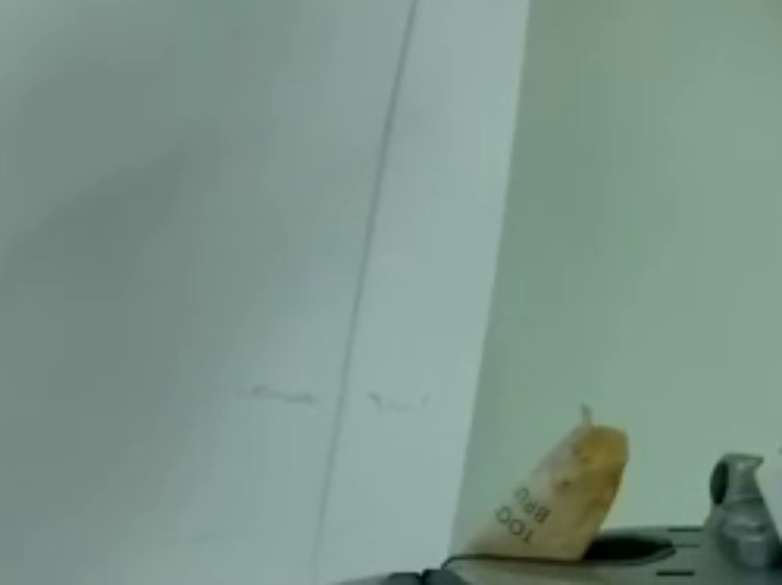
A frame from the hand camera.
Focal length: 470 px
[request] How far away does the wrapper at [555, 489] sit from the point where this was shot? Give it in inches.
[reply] roughly 6.1 in
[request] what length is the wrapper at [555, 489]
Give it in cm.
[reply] roughly 5.8 cm
